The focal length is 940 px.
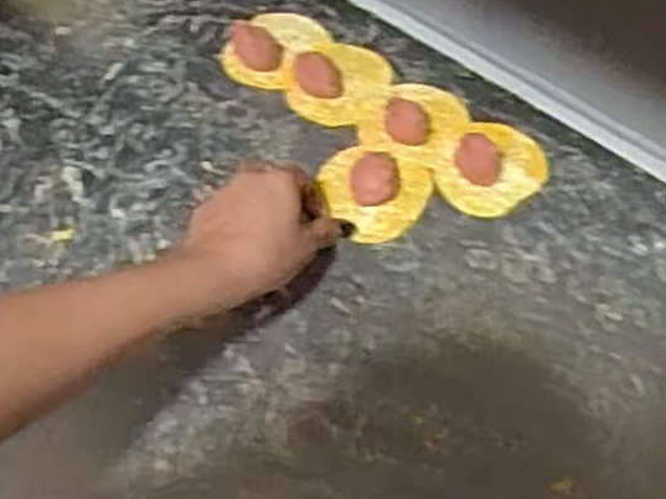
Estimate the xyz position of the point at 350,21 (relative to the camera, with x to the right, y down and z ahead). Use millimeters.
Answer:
(14, -187, 764)

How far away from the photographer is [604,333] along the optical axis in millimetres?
592

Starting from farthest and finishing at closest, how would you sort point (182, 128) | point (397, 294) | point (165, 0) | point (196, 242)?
point (165, 0) > point (182, 128) > point (397, 294) > point (196, 242)

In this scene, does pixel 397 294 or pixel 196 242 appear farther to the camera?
pixel 397 294

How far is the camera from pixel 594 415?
0.560 m

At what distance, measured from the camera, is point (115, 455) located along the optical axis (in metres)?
0.573

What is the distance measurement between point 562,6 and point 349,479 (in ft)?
1.584

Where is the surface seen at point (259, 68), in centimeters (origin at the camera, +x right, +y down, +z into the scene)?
(-5.6, -14.2, 74.4)

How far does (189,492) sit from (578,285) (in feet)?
0.889

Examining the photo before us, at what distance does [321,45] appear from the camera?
2.457ft

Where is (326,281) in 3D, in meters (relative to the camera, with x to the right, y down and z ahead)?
(-0.003, 0.021, 0.629)

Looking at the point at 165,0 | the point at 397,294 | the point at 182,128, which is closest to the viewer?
the point at 397,294

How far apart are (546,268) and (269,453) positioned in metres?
0.214

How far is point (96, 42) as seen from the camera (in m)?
0.762

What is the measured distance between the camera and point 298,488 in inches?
21.81

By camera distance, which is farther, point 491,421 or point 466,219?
point 466,219

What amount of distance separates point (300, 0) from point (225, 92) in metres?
0.114

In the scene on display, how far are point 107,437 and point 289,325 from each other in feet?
0.400

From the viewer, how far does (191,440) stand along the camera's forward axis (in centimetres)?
57.5

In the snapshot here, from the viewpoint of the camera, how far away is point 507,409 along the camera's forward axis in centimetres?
56.5

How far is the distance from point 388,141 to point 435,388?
19.3 cm

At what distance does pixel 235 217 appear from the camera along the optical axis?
578 millimetres
